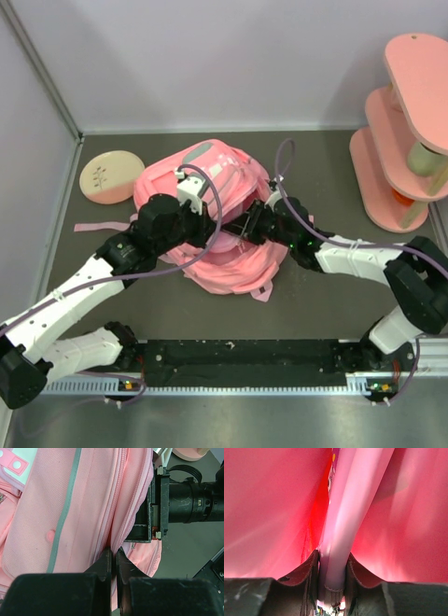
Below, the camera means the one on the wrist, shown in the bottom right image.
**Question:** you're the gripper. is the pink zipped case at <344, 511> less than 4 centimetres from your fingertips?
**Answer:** no

